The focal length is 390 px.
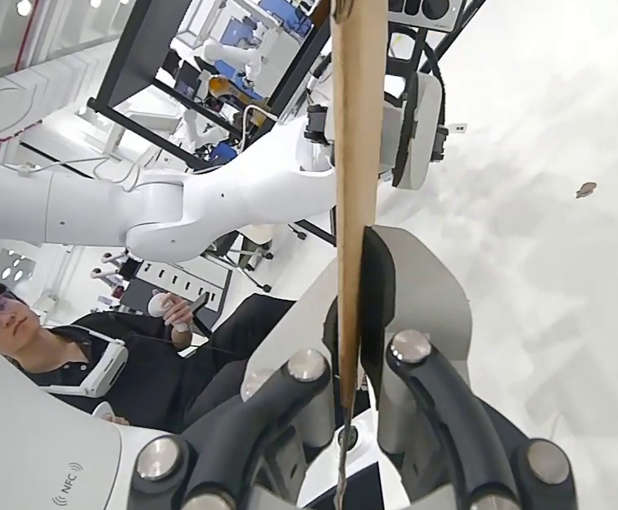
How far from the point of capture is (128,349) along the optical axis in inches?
40.07

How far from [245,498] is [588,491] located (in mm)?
192

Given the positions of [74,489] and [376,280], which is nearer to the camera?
[376,280]

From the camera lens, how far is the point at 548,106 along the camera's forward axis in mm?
311

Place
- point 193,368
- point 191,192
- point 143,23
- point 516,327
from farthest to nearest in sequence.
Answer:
point 193,368, point 143,23, point 191,192, point 516,327

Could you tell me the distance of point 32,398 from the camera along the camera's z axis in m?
0.40

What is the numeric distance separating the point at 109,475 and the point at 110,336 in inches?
27.64

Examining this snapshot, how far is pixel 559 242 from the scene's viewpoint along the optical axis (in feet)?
0.81

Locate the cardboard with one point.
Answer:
[356,92]

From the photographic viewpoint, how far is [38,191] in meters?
0.47

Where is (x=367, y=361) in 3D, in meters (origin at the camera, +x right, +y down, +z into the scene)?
(0.015, 0.030, 0.107)

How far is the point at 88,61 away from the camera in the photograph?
4.90 m

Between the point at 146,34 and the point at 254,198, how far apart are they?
0.67m

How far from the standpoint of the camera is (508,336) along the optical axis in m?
0.25

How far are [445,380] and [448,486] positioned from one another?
0.02m

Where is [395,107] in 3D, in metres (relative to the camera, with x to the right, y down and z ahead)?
(0.056, -0.096, 0.257)

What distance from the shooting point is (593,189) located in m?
0.24
